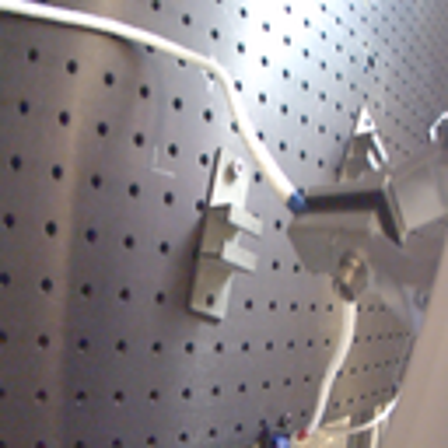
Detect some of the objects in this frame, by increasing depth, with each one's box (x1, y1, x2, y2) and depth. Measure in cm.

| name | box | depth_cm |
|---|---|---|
| metal pegboard | [0, 0, 448, 448] | 21.2 |
| metal bracket | [189, 150, 262, 318] | 23.4 |
| metal bracket | [340, 108, 388, 182] | 33.5 |

